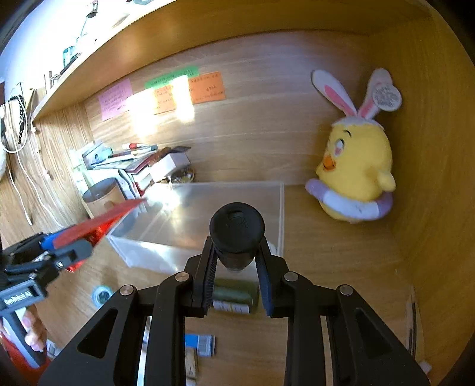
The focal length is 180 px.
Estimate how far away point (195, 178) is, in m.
0.47
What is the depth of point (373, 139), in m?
0.20
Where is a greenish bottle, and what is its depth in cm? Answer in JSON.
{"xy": [234, 292], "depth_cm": 18.3}
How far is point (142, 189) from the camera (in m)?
0.39
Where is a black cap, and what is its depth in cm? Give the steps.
Position in the image: (237, 225)
Edges: (209, 228), (264, 228)
Size in pixels = 264 - 209 = 55 px
Physical size ≈ 2.7 cm
Distance = focal length * physical size / size in pixels = 180 * 2.7 / 55 = 8.8 cm
